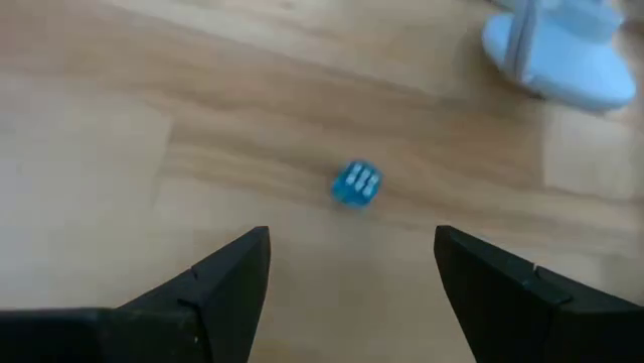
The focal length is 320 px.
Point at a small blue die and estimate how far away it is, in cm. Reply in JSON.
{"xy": [356, 184], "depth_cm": 13.1}
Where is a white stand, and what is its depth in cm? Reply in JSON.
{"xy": [564, 55], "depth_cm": 16.1}
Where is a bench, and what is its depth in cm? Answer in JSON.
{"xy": [120, 120], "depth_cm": 12.4}
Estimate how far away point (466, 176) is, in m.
0.159
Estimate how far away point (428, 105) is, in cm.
16.1
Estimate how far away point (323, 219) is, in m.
0.137
